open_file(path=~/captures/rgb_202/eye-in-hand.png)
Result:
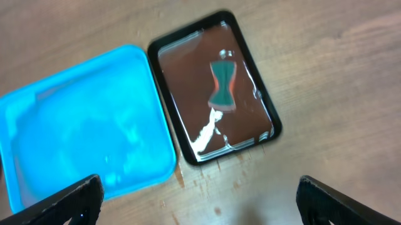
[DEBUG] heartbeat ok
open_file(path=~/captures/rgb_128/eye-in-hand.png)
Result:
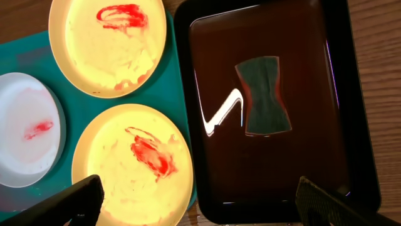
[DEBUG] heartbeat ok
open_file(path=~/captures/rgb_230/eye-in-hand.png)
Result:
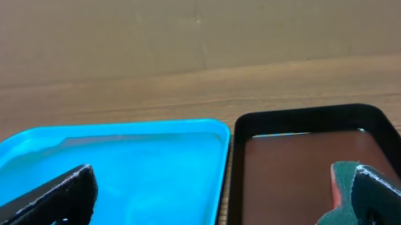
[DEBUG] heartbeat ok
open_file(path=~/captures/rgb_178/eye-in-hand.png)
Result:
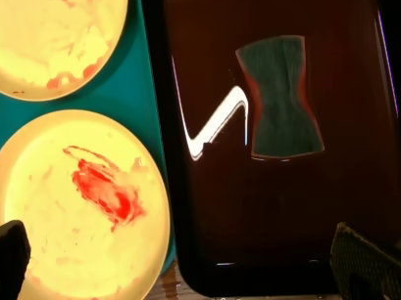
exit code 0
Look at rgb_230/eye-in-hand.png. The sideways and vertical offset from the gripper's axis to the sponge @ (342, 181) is 0.126 m right and 0.141 m down.
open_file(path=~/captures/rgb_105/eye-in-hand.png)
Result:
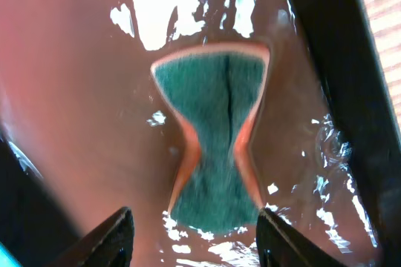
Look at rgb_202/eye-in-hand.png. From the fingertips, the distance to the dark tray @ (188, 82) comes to 0.349 m.
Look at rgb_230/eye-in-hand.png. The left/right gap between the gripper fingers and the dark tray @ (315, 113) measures 0.126 m right.
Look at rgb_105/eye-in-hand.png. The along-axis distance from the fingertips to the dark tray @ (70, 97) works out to 0.058 m.
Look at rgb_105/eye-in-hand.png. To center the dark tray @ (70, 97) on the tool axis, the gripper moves 0.069 m left and 0.033 m up.
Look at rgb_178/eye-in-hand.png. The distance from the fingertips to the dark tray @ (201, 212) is 0.185 m.
